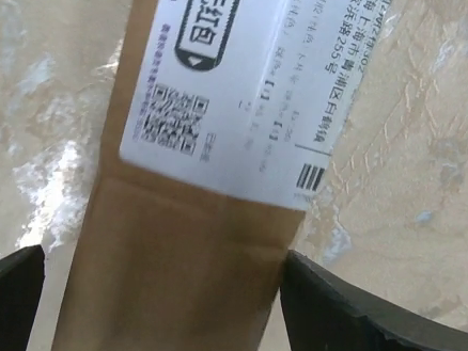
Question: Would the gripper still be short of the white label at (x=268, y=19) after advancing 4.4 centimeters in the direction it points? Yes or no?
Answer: No.

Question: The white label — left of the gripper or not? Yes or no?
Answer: No.

